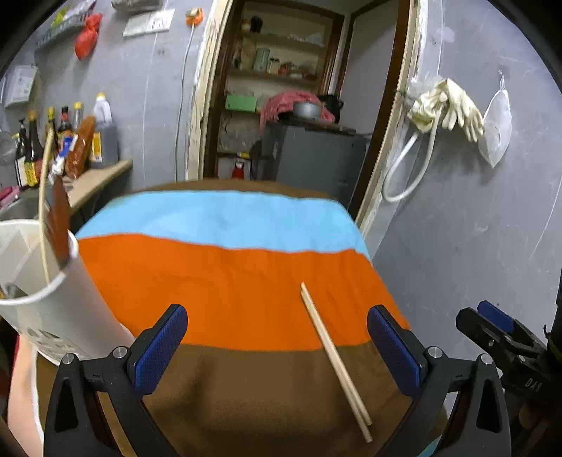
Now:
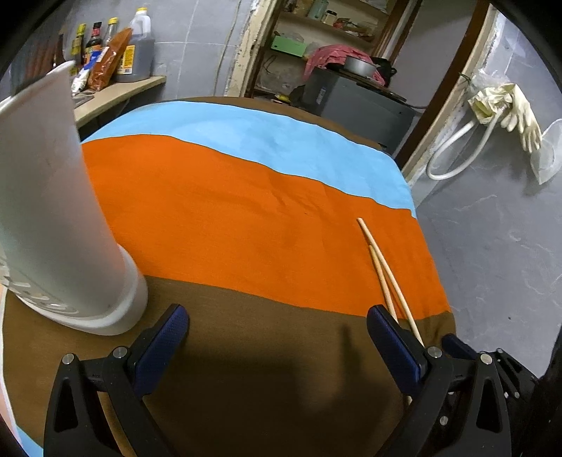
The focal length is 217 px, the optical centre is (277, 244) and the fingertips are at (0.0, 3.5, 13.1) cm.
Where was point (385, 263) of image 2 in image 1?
[320, 308]
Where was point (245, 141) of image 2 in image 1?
[199, 225]
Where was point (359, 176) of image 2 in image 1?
[301, 231]
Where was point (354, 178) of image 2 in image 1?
[295, 235]
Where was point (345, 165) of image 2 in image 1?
[287, 225]
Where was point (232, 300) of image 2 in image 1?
[197, 352]
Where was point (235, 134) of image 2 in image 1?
[190, 220]
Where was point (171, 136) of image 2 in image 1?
[141, 234]
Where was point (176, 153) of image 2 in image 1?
[147, 248]
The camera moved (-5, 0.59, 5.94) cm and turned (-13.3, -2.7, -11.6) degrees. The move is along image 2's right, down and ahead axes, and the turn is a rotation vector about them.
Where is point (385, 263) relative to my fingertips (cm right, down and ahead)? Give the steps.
Match in image 1: (320, 308)
Lens distortion: too large to triangulate
Estimated depth ≈ 18.9 cm
Right of the camera ≈ 10.3 cm
Down from the camera ≈ 1.8 cm
Offset = (right, down, depth) − fingertips = (10.3, 1.8, 18.9) − (0.0, 3.5, 13.1) = (10.3, -1.7, 5.8) cm
Between the fingers? no
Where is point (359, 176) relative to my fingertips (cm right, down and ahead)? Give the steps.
Match in image 1: (301, 231)
Lens distortion: too large to triangulate
Estimated depth ≈ 28.3 cm
Right of the camera ≈ 11.7 cm
Down from the camera ≈ -9.8 cm
Offset = (right, down, depth) − fingertips = (11.7, -9.8, 28.3) − (0.0, 3.5, 13.1) = (11.7, -13.3, 15.2) cm
Between the fingers? no
